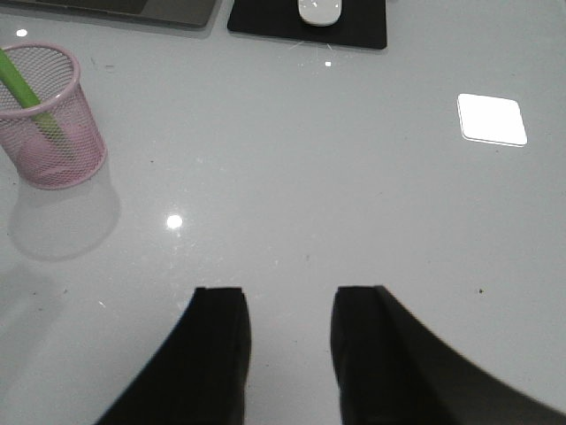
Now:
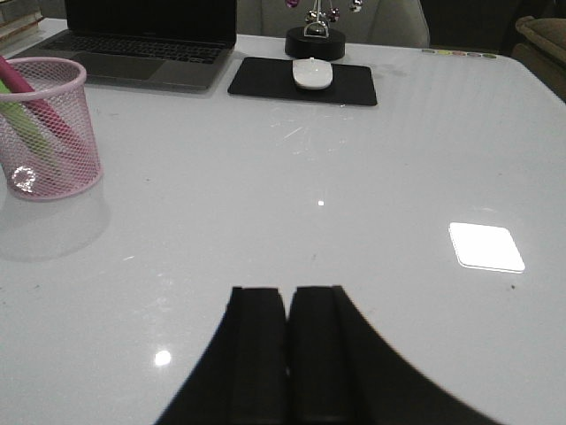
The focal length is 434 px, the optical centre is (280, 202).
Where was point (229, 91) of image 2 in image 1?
[229, 28]
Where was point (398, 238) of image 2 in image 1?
[387, 234]
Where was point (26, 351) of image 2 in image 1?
[65, 357]
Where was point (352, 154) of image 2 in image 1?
[354, 123]
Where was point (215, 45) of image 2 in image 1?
out of view
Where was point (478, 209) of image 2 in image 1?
[469, 198]
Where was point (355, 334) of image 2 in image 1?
on the gripper
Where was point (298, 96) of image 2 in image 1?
[304, 36]
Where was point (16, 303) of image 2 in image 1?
[48, 308]
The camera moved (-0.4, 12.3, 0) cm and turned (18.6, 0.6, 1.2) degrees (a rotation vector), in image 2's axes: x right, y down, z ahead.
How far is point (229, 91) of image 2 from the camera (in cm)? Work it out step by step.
Same point in image 1: (229, 28)
Lens distortion: small
With the camera's turn undone = (229, 28) rotated by (-18.6, -0.6, -1.2) degrees = (226, 178)
Disparity in y = 178 - 91 = 87 px
Pixels from centre = 178 - 202 = -24 px
Depth = (focal length * move down - pixels from centre * move ahead) / disparity = (434 * 12.3 - (-24) * 0) / 87 = (5338.2 - 0) / 87 = 5338.2 / 87 = 61.4 cm
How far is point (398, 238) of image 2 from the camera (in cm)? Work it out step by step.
Same point in image 1: (387, 234)
Lens distortion: small
With the camera's turn undone = (387, 234) rotated by (-18.6, -0.6, -1.2) degrees = (393, 382)
Disparity in y = 382 - 238 = 144 px
Pixels from centre = 382 - 202 = 180 px
Depth = (focal length * move down - pixels from centre * move ahead) / disparity = (434 * 12.3 - 180 * 0) / 144 = (5338.2 - 0) / 144 = 5338.2 / 144 = 37.1 cm
